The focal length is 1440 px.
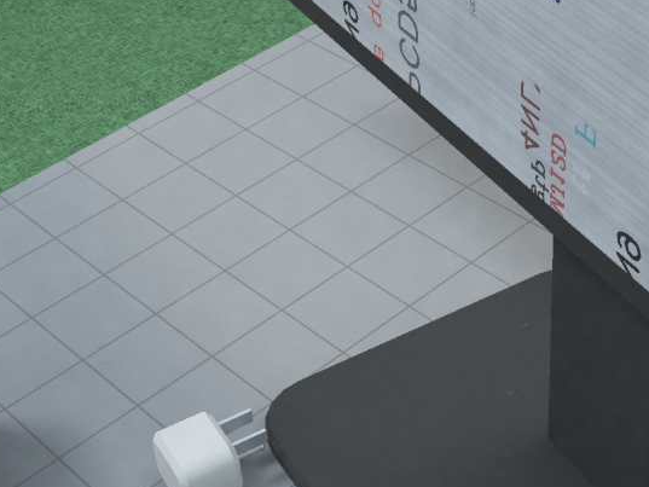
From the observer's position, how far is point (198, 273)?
2.165 feet

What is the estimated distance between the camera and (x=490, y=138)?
48.2 centimetres

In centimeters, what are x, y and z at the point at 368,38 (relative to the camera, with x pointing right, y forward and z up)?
(1.6, 54.0, 7.7)

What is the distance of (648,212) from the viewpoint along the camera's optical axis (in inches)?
16.18

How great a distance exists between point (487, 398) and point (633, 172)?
0.18m

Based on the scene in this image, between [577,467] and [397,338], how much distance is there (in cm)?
10.0

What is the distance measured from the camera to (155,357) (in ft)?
2.03

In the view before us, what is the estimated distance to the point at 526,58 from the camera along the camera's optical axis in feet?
1.45

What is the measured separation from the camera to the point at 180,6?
270.1cm

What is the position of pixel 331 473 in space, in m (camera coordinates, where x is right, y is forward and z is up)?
(0.003, 0.547, -0.087)

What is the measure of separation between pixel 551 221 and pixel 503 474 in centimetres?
12.0

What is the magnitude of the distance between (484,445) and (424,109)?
132 mm

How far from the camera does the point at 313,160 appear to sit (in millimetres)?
721

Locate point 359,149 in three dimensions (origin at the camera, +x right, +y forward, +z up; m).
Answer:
(0.018, 0.725, 0.047)

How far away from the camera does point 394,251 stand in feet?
2.17

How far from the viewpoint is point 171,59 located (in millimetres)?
2558
